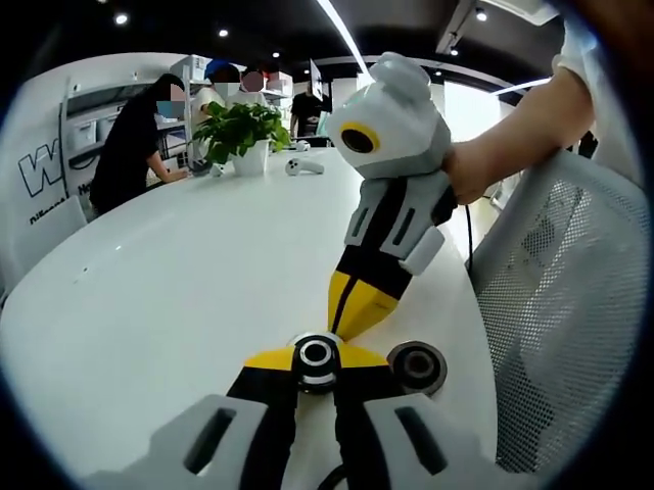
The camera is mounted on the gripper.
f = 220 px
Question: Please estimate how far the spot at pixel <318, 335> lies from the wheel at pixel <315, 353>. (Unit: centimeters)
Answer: ~1.4 cm.

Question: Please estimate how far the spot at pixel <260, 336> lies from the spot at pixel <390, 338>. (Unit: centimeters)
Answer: ~10.1 cm.

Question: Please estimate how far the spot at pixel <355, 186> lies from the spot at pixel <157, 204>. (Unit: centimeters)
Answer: ~60.2 cm.

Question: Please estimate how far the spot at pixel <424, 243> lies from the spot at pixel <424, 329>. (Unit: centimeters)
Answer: ~8.0 cm.

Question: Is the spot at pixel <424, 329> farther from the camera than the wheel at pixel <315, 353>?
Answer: Yes.

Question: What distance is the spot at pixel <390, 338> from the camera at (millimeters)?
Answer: ~149 mm.

